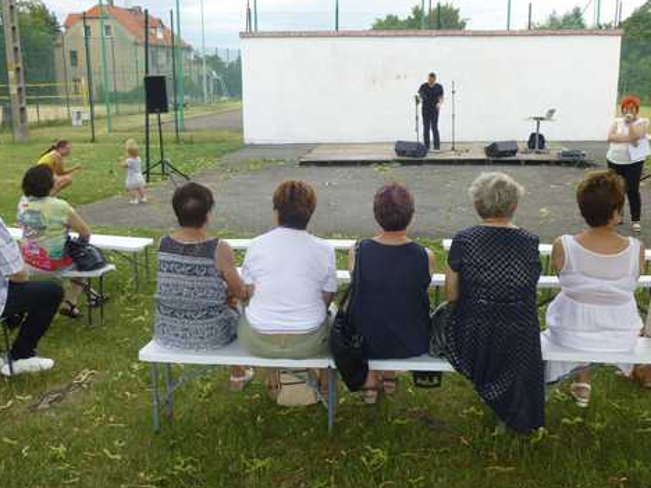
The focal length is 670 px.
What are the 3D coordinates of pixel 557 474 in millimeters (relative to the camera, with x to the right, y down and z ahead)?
(1031, 1026, 2980)

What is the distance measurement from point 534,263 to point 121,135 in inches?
780

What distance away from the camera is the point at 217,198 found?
395 inches

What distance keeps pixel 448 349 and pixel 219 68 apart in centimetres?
3992

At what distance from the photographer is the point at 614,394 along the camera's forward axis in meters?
3.72

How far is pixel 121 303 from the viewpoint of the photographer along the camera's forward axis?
17.4 ft

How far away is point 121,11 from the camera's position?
56.7 meters

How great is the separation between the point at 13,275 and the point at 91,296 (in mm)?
1295

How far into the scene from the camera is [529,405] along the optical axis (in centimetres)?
303

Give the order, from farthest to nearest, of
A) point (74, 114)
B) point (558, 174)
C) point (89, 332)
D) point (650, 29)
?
point (650, 29)
point (74, 114)
point (558, 174)
point (89, 332)

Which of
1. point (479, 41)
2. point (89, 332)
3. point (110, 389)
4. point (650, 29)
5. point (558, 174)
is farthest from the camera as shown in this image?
point (650, 29)

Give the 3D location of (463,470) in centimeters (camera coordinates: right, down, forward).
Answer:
(63, 102, 303)

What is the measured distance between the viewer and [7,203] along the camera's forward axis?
9.45m

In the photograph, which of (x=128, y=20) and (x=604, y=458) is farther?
(x=128, y=20)

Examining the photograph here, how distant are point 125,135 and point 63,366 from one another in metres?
18.0

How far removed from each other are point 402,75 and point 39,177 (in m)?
15.0

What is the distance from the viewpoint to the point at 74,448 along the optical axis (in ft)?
10.7

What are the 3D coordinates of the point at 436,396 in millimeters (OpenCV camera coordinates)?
(618, 852, 3738)

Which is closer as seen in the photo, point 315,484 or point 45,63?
point 315,484

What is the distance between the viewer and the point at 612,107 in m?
18.1

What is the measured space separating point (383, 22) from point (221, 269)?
191 feet

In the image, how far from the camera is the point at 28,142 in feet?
60.9

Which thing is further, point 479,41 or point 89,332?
point 479,41
